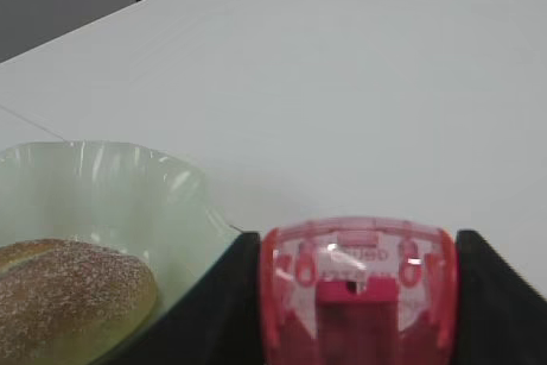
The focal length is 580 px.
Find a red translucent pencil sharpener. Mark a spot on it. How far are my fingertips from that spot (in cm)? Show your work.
Where the fingertips would meet: pixel (353, 247), depth: about 12.1 cm
Red translucent pencil sharpener: pixel (357, 321), depth: about 10.2 cm
Ahead = object depth - fingertip depth = 10.2 - 12.1 = -1.9 cm
Right of the fingertips: about 0.1 cm
Down from the fingertips: about 0.9 cm
Straight-line distance = sqrt(ahead^2 + right^2 + down^2) = sqrt((-1.9)^2 + 0.1^2 + 0.9^2) = 2.1 cm
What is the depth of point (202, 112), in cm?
50.2
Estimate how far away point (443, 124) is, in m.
0.470
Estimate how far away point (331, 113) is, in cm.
49.1
